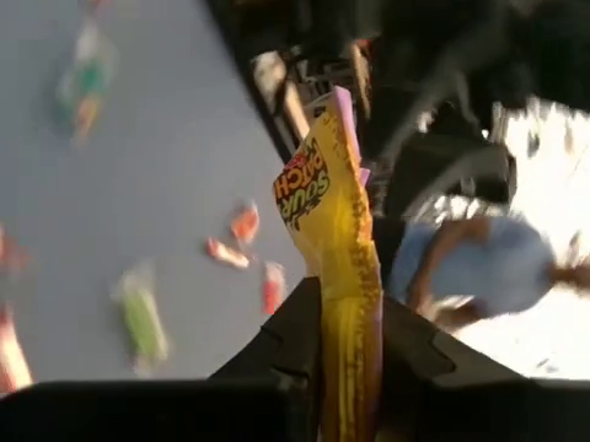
Question: Camera distance of the surface at column 183, row 76? Measure in inches.
Answer: Roughly 13.5 inches.

Question: Which one is more in the foreground, the surface at column 52, row 297 or the surface at column 111, row 53?
Answer: The surface at column 52, row 297.

Question: Is the surface at column 91, row 231 nearer the camera than the surface at column 194, row 359, or is it the reverse?
Answer: The surface at column 91, row 231.

